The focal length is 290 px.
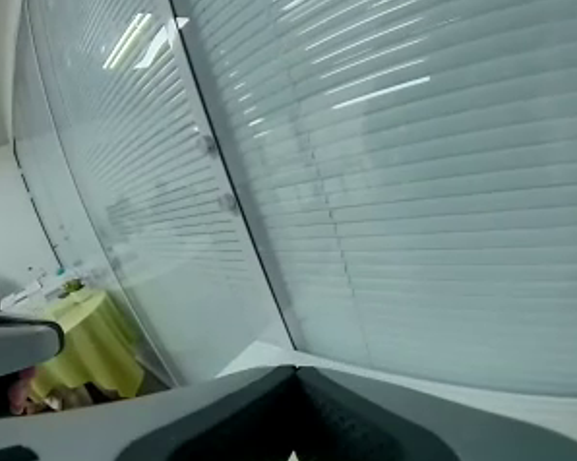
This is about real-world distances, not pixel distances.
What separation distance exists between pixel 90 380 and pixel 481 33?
1.875 m

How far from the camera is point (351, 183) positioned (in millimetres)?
382

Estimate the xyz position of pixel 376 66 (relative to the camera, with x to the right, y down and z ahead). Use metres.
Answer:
(0.099, -0.187, 0.299)

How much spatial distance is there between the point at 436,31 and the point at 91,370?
183.2 cm

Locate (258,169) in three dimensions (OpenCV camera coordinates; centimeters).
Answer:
(-5.0, -10.1, 47.6)

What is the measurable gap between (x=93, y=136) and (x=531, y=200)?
113.5cm

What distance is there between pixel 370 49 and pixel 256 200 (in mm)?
303

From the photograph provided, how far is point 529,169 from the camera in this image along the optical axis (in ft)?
0.789

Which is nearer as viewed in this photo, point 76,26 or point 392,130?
point 392,130

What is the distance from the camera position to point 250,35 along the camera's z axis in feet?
1.248

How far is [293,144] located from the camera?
41.5 centimetres

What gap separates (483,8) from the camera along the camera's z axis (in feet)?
0.680

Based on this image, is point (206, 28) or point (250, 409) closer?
point (250, 409)

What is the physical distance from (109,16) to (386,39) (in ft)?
2.280

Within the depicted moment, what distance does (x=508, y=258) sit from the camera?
28.6 cm

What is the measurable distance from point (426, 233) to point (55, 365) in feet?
5.473

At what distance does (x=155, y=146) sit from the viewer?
0.635 metres

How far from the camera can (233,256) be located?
23.99 inches

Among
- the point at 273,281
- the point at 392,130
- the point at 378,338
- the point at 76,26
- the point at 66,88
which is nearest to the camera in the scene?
the point at 392,130

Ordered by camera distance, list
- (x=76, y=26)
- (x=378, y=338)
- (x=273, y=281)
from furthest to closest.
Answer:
(x=76, y=26), (x=273, y=281), (x=378, y=338)

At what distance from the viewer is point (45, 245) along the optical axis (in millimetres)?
3121

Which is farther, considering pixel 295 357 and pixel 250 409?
pixel 295 357

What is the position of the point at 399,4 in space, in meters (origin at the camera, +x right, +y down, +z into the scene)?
(0.116, -0.240, 0.253)
